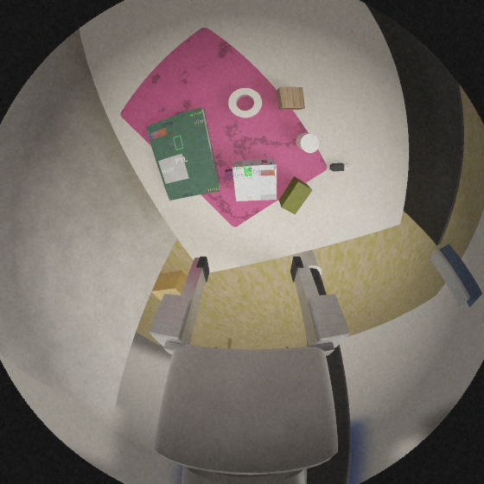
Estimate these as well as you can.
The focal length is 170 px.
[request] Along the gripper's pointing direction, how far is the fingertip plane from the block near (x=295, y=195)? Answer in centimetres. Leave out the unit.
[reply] 20.4
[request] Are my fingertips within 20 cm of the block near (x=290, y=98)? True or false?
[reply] False
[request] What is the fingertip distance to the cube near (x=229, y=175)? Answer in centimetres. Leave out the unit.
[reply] 22.6
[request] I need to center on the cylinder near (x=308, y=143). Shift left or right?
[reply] right
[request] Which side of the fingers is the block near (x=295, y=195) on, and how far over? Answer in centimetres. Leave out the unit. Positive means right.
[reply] +9.1
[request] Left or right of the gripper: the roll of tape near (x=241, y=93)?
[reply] left
